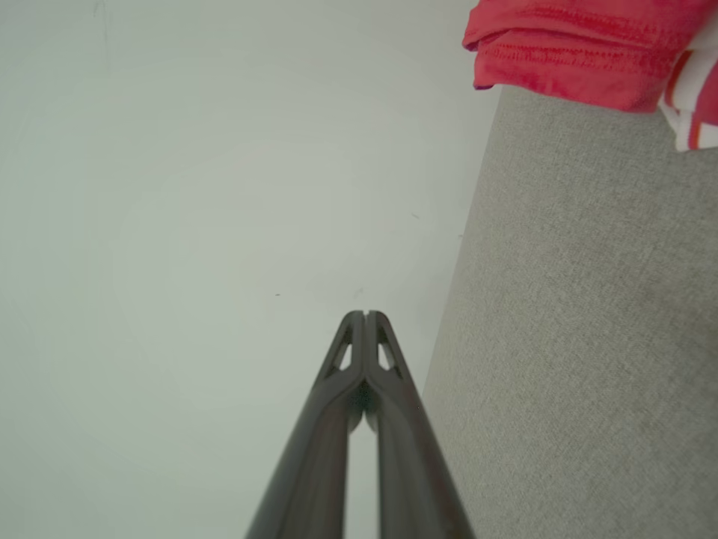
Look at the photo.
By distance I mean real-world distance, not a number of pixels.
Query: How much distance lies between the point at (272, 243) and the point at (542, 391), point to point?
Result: about 39 cm
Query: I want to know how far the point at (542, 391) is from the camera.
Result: about 20 cm
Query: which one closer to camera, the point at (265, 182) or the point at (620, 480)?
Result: the point at (620, 480)
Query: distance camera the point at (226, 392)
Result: about 57 cm
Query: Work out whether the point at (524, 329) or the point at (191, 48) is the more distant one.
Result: the point at (191, 48)
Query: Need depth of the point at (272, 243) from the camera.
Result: about 51 cm
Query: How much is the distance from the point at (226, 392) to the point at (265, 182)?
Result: about 32 cm
